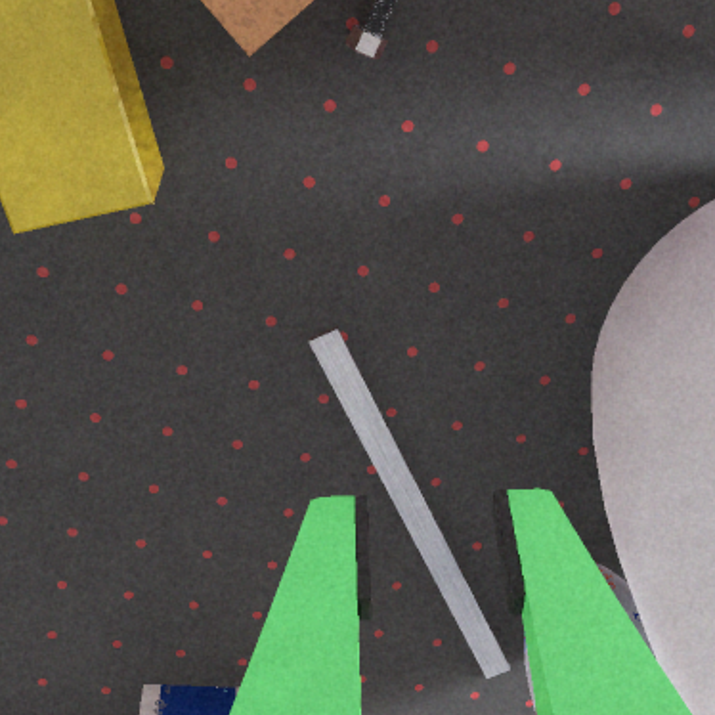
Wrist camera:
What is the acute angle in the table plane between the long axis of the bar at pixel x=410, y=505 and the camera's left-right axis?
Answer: about 66°
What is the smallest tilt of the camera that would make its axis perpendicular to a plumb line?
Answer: about 62°
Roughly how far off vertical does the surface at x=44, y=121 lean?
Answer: about 90°
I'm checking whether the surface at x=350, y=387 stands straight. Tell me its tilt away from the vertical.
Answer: about 89°
